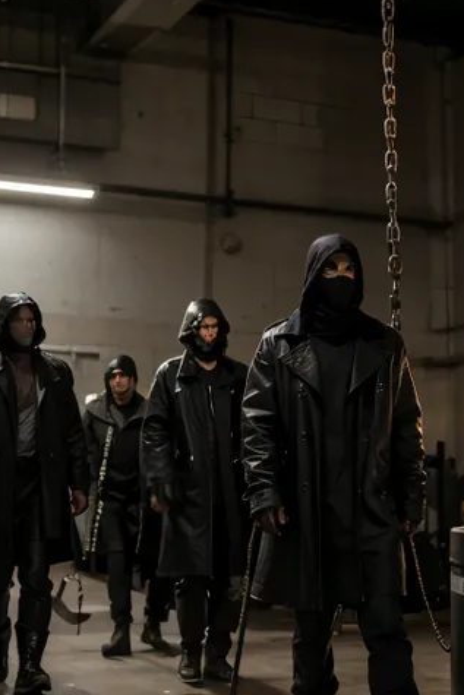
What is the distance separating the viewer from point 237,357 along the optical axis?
1127 cm

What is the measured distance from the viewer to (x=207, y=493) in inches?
186

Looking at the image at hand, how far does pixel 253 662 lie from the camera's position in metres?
5.40

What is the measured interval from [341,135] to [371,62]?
1015 millimetres

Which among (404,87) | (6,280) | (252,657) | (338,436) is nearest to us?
(338,436)

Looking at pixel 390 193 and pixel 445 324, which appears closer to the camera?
pixel 390 193

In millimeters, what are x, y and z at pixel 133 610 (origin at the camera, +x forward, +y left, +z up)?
(7587, 737, -1978)

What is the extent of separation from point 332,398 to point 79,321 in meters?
7.80

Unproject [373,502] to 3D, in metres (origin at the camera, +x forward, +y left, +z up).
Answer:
(3.06, -0.43, -0.47)

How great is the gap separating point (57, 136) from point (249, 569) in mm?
8259

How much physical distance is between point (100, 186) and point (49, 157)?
60cm

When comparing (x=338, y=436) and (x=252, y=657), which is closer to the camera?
(x=338, y=436)

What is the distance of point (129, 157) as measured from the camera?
36.5 ft

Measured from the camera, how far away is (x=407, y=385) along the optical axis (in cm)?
324

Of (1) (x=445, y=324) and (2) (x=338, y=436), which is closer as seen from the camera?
(2) (x=338, y=436)

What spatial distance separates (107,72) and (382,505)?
29.0 feet

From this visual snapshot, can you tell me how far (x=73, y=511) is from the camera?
4556 millimetres

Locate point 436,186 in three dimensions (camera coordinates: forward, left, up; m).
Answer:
(12.52, -2.50, 1.96)

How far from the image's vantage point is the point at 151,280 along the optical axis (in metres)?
11.1

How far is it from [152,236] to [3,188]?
1.77 meters

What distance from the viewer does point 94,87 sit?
35.8 ft

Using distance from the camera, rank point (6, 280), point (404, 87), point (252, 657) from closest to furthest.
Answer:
point (252, 657) → point (6, 280) → point (404, 87)

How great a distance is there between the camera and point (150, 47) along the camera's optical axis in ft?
37.1
